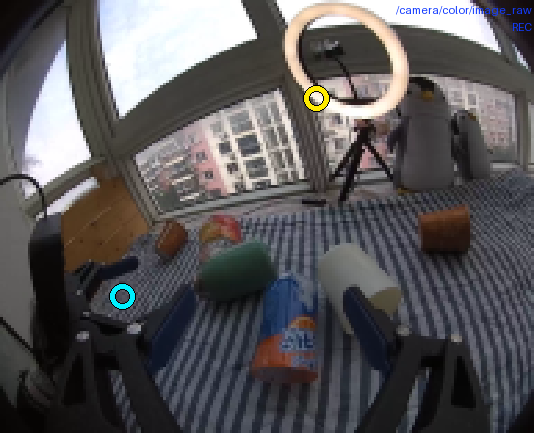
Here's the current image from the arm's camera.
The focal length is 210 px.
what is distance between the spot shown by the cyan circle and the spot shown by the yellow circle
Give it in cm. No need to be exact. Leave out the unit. 66
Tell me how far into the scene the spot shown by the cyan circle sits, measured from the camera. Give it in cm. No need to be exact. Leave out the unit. 41
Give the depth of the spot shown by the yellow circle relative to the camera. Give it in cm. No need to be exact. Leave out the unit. 38
